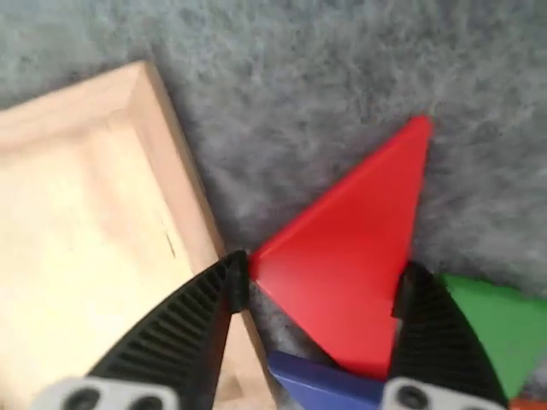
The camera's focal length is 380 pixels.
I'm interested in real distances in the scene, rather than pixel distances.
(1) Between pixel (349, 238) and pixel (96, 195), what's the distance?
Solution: The vector from pixel (349, 238) to pixel (96, 195) has a length of 3.2 inches.
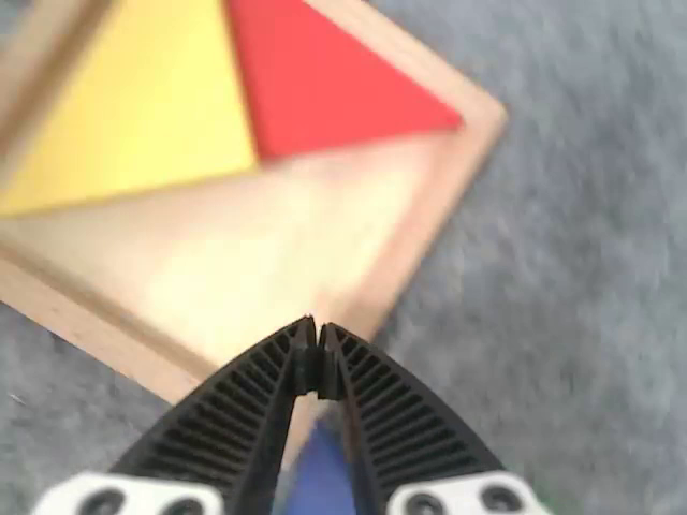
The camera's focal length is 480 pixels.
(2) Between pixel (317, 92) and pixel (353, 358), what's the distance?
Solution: The vector from pixel (317, 92) to pixel (353, 358) has a length of 2.9 inches.
